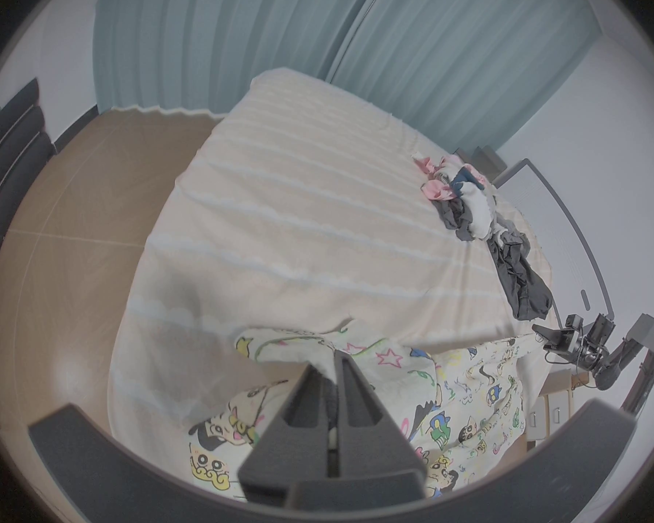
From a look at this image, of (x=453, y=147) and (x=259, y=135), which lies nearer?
(x=259, y=135)

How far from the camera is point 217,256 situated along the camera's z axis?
19.0 cm

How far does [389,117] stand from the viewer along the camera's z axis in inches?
31.03

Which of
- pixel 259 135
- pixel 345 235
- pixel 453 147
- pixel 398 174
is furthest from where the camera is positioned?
pixel 453 147

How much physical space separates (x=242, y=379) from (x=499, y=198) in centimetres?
165.8

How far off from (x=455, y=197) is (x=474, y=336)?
1.252ft

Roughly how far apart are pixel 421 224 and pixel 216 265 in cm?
38.9

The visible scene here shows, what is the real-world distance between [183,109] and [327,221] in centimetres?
151.4

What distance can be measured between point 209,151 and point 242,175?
8.8 centimetres

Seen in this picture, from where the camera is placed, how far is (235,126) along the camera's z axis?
309mm

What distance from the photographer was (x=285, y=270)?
0.710 ft

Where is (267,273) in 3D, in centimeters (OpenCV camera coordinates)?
(-6.7, 1.3, 20.6)

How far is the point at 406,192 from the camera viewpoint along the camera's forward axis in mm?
424

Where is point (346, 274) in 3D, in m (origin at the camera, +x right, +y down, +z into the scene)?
(0.025, 0.017, 0.246)

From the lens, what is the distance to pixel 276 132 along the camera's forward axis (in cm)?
34.4

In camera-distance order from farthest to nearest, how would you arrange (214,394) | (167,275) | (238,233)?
(238,233), (167,275), (214,394)

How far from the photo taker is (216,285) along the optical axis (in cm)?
17.6

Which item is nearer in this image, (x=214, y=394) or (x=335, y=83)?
(x=214, y=394)

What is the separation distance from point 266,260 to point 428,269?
0.28 metres

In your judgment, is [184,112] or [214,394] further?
[184,112]

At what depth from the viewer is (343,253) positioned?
0.854 feet

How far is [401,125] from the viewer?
0.81 m

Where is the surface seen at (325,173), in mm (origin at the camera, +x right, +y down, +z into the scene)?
(-3, -164, 332)
